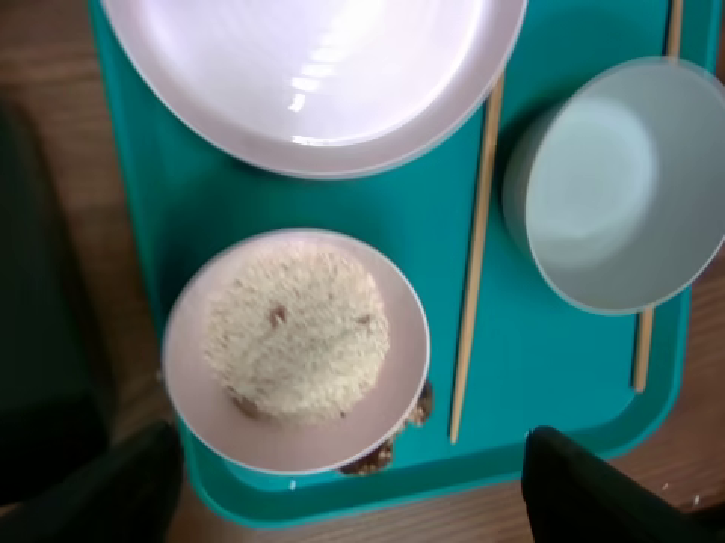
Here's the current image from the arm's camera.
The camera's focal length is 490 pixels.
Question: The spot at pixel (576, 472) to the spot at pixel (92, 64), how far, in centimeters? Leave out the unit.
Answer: 24

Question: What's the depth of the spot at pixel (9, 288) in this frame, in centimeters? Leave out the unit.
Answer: 23

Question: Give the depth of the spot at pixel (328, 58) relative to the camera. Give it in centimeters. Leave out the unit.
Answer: 23

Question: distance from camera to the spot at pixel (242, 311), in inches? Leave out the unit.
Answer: 10

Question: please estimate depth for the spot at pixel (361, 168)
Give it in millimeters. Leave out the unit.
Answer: 230

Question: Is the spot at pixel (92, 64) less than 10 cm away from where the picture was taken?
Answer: No

